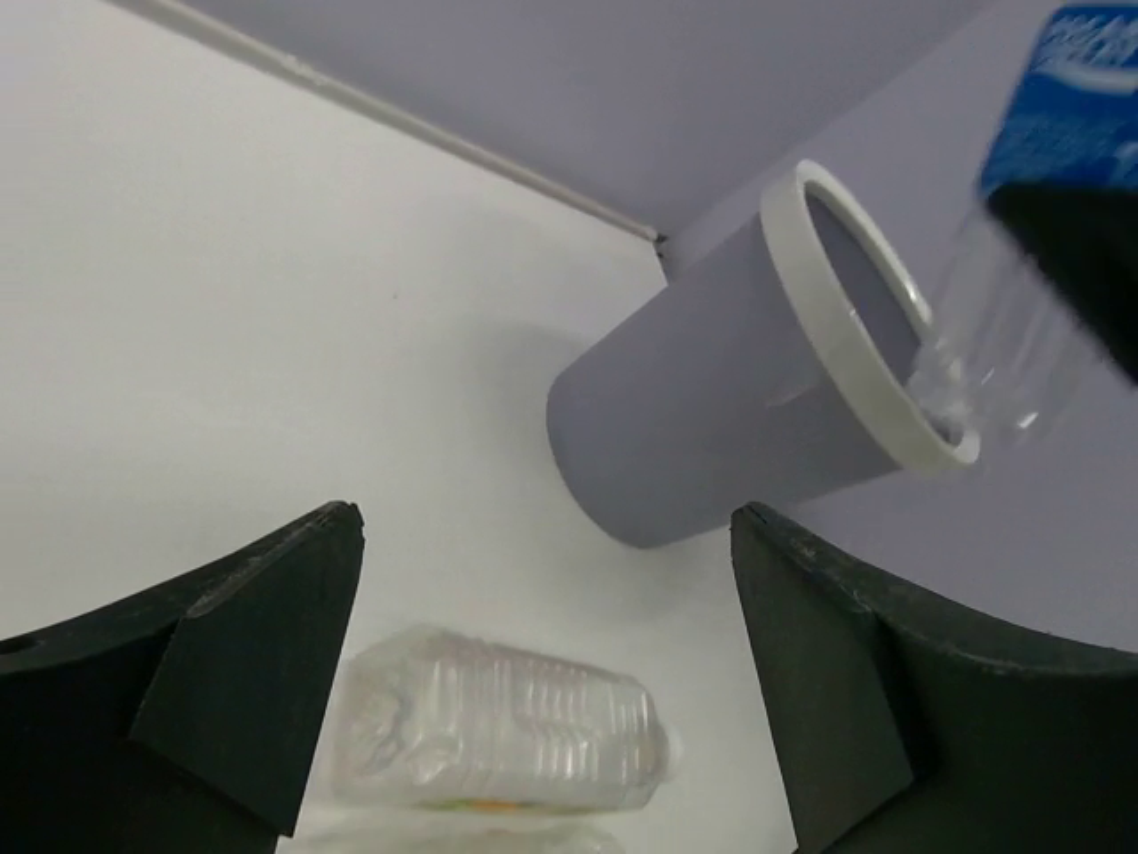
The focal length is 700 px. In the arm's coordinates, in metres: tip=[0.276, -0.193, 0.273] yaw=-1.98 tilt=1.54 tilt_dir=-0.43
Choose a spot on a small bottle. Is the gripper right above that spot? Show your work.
Small bottle: pixel (456, 721)
Spot straight below the gripper: (146, 737)
Gap right in the image ≈ 0.114 m
Gap up in the image ≈ 0.014 m
Image right, in the arm's axes = (cos(yaw), sin(yaw)) = (cos(-1.98), sin(-1.98)) = (-0.398, -0.917)
Image up, in the arm's axes = (-sin(yaw), cos(yaw)) = (0.917, -0.398)
Move = gap right × image right + gap up × image up = 0.114 × (-0.398, -0.917) + 0.014 × (0.917, -0.398) = (-0.033, -0.110) m
Goal = tip + move = (0.276, -0.193) + (-0.033, -0.110) = (0.243, -0.303) m
Length of the move = √((-0.033)² + (-0.110)²) = 0.115 m
Lined up (within 0.02 m)? 0.115 ≥ 0.02, so no
